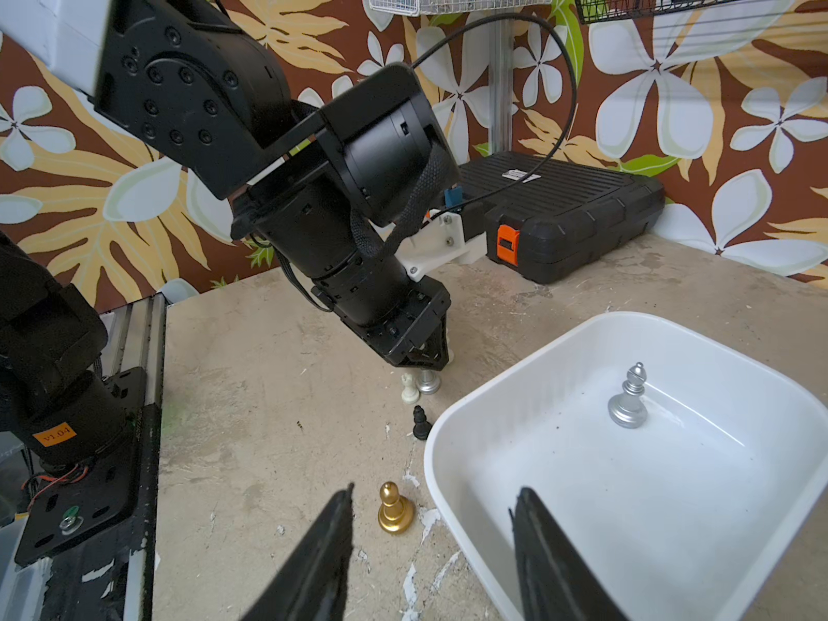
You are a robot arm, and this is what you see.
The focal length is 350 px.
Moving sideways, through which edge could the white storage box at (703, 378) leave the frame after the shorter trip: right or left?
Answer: Right.
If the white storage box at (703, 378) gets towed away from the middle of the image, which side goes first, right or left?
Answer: Right.
